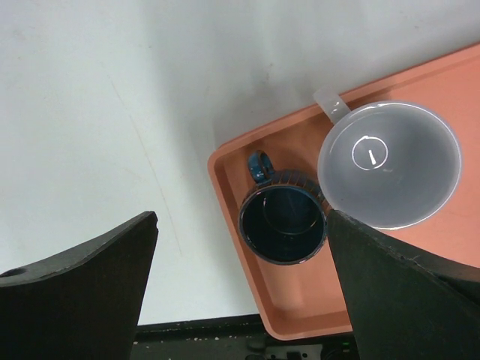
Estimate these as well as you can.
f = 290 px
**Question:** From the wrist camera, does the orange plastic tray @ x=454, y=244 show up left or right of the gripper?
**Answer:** My answer: right.

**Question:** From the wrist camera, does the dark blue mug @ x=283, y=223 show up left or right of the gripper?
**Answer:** My answer: right.

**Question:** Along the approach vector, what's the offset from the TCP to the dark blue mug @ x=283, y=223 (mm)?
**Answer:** Estimated 78 millimetres.

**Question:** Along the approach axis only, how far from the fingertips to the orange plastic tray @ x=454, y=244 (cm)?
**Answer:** Around 5.1 centimetres to go.

